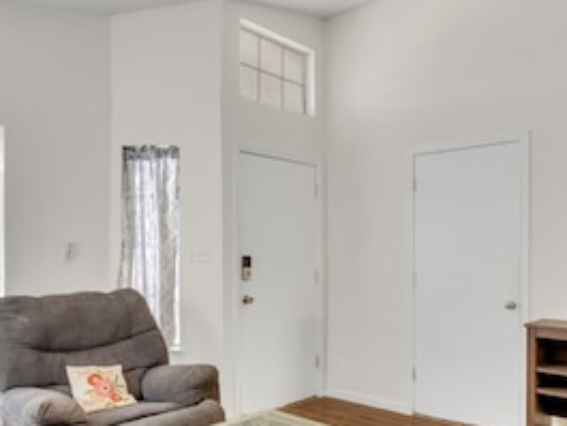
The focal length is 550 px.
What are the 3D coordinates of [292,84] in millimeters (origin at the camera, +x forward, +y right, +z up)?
(4546, 71, 1015)

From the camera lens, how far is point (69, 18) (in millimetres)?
3866

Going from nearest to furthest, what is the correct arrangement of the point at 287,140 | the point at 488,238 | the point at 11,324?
the point at 11,324 < the point at 488,238 < the point at 287,140

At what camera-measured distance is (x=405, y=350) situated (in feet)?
13.1

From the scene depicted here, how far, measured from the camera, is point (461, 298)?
3.74 m

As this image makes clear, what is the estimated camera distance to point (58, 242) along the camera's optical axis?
3675 mm

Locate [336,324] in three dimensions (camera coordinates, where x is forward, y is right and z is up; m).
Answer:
(4.43, 0.44, -0.94)

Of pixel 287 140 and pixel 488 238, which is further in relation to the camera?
pixel 287 140

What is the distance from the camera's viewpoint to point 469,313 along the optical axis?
3.69 meters

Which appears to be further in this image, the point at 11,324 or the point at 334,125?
the point at 334,125

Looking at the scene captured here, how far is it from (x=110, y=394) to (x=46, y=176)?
1.59 metres

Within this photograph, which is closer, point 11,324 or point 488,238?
point 11,324

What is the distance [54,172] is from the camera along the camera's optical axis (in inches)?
146

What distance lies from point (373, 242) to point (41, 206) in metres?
2.40

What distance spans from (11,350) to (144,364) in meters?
0.71

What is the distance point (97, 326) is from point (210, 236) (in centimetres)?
100

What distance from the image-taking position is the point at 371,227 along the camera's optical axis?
14.1 feet

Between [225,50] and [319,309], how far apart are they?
6.97 feet

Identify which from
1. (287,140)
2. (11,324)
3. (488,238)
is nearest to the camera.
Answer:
(11,324)

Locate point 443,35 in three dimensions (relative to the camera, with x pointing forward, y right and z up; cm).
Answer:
(397, 113, 123)

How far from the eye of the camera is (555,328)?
9.94 ft

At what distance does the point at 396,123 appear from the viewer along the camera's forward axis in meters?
4.19

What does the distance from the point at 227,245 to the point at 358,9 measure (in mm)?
2182
